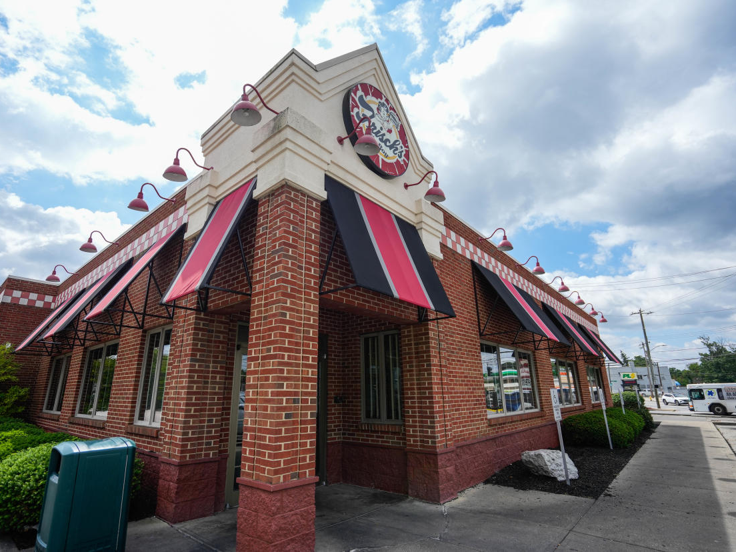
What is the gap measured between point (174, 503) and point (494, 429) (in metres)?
6.42

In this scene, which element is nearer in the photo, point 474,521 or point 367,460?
point 474,521

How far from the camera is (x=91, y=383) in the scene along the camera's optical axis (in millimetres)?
9401

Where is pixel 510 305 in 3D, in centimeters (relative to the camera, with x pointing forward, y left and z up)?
(875, -321, -67)

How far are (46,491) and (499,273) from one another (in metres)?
10.4

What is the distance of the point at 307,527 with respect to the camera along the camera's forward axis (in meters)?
4.16

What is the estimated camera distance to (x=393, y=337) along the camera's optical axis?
7.48 m

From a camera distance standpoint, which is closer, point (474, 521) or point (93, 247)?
point (474, 521)

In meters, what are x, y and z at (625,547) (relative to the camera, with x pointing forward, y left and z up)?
(4.54, -2.98, -3.15)

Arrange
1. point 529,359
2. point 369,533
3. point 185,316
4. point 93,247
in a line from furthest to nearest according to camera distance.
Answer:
1. point 529,359
2. point 93,247
3. point 185,316
4. point 369,533

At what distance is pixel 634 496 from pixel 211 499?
6.93 meters

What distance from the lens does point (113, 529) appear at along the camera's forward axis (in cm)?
385

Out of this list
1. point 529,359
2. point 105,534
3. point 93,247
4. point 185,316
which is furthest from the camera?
point 529,359

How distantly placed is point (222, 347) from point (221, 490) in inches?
84.3

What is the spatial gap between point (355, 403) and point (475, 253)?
488cm

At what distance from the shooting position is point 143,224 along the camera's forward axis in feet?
30.6

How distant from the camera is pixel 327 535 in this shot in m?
4.81

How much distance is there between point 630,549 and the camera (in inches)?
177

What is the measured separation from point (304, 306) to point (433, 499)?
3.98 metres

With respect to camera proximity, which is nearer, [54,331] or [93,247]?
[54,331]

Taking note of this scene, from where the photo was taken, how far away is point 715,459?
33.5 ft

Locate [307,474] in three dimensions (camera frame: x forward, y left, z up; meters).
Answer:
(4.37, 0.70, -2.30)

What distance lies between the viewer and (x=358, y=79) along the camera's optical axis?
688 centimetres
